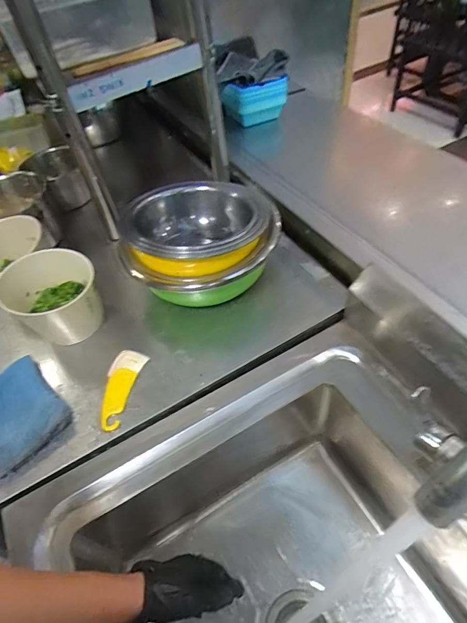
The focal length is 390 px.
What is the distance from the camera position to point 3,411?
1.831 feet

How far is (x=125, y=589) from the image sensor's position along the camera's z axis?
37.3cm

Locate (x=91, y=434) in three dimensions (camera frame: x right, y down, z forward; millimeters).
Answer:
(-199, 172, 546)

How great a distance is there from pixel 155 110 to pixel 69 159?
10.86 inches

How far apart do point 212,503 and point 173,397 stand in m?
0.24

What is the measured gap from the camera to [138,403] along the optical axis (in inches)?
22.45

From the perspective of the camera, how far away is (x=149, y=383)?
590mm

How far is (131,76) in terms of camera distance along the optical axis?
61.5 cm

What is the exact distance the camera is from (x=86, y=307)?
1.997 ft

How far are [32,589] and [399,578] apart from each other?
532 millimetres

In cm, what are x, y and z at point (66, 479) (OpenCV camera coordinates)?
(-22.2, 22.4, 51.9)

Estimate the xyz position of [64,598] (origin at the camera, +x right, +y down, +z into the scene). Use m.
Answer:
(-0.148, 0.252, 0.341)

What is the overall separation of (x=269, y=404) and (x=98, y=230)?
0.57 metres

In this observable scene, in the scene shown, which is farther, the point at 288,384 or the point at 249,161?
the point at 249,161

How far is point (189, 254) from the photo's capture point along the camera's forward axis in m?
0.56

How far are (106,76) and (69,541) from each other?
65.8 cm

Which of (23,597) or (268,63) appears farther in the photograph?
(268,63)

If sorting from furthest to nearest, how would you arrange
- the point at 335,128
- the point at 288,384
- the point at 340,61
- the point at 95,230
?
1. the point at 335,128
2. the point at 340,61
3. the point at 95,230
4. the point at 288,384

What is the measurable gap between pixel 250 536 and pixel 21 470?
37.8cm

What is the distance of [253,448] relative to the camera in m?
0.64

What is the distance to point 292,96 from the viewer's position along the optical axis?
1.15 meters

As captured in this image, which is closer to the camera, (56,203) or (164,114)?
(56,203)

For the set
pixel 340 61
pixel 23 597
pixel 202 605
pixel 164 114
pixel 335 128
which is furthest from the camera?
pixel 335 128
